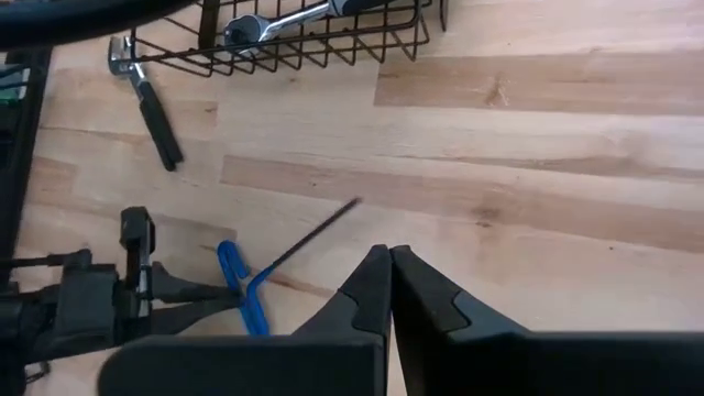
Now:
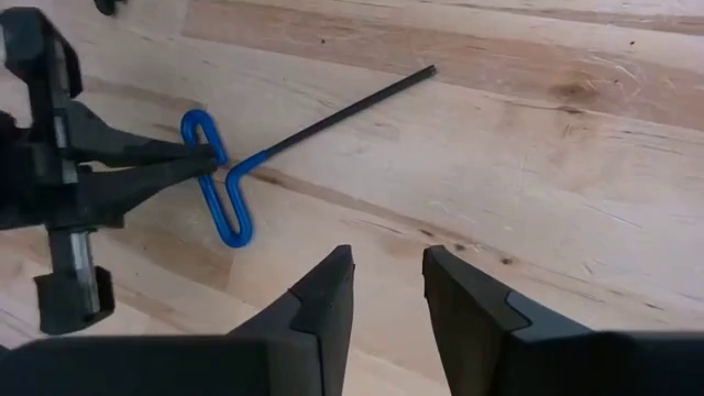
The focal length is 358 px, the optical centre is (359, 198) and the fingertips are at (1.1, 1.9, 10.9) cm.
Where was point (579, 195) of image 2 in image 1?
[498, 284]
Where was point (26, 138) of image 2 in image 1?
[124, 287]
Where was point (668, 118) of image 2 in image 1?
[548, 226]
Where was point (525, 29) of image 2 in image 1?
[448, 170]
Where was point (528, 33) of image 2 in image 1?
[450, 173]
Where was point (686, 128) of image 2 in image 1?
[561, 232]
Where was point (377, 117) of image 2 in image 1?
[353, 233]
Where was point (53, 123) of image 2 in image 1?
[139, 275]
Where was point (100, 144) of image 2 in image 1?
[166, 288]
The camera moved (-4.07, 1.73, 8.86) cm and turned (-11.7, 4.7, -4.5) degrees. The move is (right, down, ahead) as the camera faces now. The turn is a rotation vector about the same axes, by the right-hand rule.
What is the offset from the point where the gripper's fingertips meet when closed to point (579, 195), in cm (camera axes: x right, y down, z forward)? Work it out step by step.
Match in image 1: (498, 284)
Lens distortion: small
Corrected for the turn = (498, 284) rotated by (11.7, -4.7, 4.5) degrees = (458, 217)
Shift in x = 458 - 579 = -121 px
Pixels from centre = 458 - 359 = 99 px
Depth = (focal length * move right - pixels from centre * move ahead) / shift = (358 * (-4.07) - 99 * 8.86) / (-121) = (-1457.06 - 877.14) / (-121) = -2334.2 / (-121) = 19.3 cm
Right of the camera = (x - centre x) * depth / focal length = (579 - 359) * 19.3 / 358 = 11.9 cm
Down from the camera = (y - centre y) * depth / focal length = (195 - 198) * 19.3 / 358 = -0.2 cm
From the fingertips = (right, down, depth) - fingertips = (11.9, -0.2, 19.3) - (1.1, 1.9, 10.9) = (10.8, -2.1, 8.4) cm
If I closed now, would that point be between the fingertips? no
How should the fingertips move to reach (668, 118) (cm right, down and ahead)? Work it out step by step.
Match in image 1: (548, 226)
Lens distortion: small
Corrected for the turn = (548, 226) rotated by (11.7, -4.7, 4.5) degrees = (512, 166)
Shift in x = 512 - 668 = -156 px
Pixels from centre = 512 - 359 = 153 px
Depth = (focal length * move right - pixels from centre * move ahead) / shift = (358 * (-4.07) - 153 * 8.86) / (-156) = (-1457.06 - 1355.58) / (-156) = -2812.64 / (-156) = 18.0 cm
Right of the camera ~ 15.8 cm
Down from the camera ~ -4.1 cm
From the fingertips = (right, down, depth) - fingertips = (15.8, -4.1, 18.0) - (1.1, 1.9, 10.9) = (14.7, -6.0, 7.1) cm
If I closed now, would that point be between the fingertips? no
